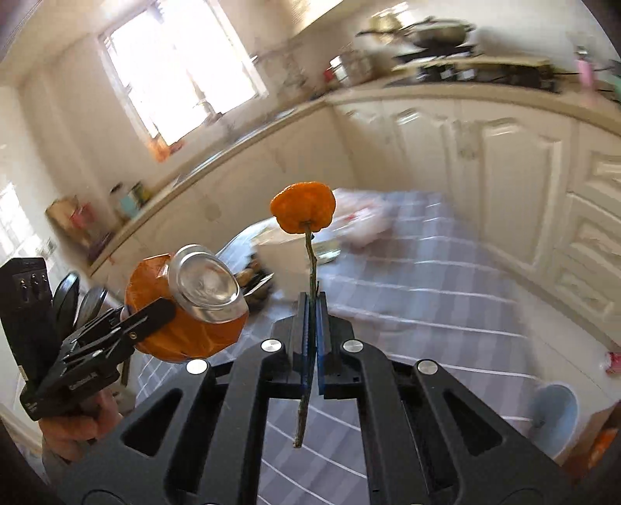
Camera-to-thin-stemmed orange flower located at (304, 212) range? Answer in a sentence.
The thin-stemmed orange flower located at (304, 212) sits about 5.4 inches away.
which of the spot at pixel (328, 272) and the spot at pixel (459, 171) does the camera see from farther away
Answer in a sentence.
The spot at pixel (459, 171) is deeper.
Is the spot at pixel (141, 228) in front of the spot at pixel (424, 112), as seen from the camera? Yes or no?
no
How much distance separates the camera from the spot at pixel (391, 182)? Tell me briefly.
Close to 48.9 inches.
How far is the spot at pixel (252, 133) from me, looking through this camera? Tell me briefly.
Looks like 48.8 inches.
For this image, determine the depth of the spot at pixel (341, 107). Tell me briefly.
Looks like 45.0 inches.
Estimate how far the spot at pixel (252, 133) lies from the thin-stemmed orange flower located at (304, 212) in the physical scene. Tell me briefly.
Estimated: 50.8 inches.
